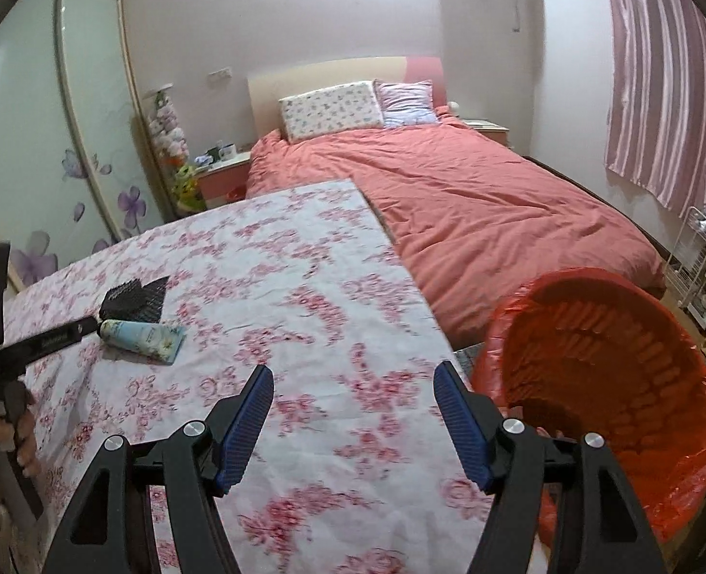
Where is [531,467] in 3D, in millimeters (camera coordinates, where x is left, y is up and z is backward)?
(-44, -44, -54)

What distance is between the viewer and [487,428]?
7.3cm

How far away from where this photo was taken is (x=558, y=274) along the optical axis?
0.808 feet

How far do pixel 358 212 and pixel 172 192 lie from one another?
2.307 meters

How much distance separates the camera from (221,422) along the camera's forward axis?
7.8 cm

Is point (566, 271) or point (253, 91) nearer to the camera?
point (566, 271)

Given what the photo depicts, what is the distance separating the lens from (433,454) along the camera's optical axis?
0.142 m

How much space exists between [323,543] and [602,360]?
0.359 m

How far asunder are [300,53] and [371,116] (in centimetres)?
74.0

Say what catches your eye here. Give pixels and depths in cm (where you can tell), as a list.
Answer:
- coral cover (477, 206): 89.4 cm
- net (136, 298)
- red-lined trash basket (597, 390): 27.2 cm
- white wire rack (704, 273)

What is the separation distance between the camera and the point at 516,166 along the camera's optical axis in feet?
3.857

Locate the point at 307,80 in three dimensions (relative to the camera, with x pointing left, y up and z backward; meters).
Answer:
(0.325, 1.451, -1.713)

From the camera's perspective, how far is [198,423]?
0.238 ft

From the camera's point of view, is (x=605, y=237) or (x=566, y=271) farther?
(x=605, y=237)

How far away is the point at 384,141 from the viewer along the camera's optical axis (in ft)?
5.147

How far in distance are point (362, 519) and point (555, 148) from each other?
3.127 m

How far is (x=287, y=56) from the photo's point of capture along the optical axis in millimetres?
1628

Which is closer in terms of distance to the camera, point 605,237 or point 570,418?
point 570,418
